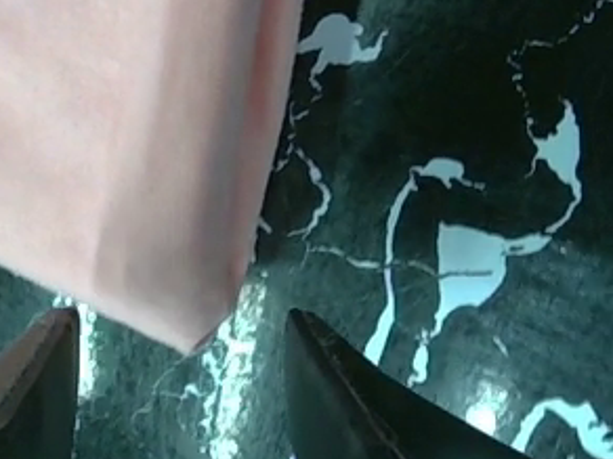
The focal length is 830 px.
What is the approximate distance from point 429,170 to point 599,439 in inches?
2.48

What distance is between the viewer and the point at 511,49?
13.5 cm

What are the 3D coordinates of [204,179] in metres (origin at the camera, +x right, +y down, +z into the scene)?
(-0.018, -0.009, 0.142)

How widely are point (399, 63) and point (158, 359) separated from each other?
10.7 centimetres

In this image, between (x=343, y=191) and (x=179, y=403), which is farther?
(x=179, y=403)

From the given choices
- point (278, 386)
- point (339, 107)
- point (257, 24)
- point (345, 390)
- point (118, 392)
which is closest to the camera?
point (345, 390)

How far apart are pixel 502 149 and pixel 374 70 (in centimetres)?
2.6

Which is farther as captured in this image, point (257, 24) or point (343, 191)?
point (343, 191)

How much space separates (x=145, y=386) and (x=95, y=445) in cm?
4.1

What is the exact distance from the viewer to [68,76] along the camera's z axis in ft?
0.47

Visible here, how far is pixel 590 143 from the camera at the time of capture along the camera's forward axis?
138 millimetres

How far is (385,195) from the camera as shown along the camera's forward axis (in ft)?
0.52

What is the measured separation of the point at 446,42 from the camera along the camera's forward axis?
139 mm

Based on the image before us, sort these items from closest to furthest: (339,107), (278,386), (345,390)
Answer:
(345,390) → (339,107) → (278,386)

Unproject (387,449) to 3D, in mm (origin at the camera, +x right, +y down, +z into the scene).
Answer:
(8, 22, 86)

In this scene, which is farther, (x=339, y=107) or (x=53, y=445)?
(x=339, y=107)

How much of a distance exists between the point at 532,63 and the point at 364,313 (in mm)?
64

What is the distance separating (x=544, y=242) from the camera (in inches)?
5.91

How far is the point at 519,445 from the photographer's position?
0.577ft

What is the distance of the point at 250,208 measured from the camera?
152 mm

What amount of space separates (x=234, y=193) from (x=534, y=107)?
2.03 inches

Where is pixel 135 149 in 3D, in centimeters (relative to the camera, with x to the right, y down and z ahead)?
(-3.1, -1.4, 14.5)

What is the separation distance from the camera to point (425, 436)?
0.09 metres
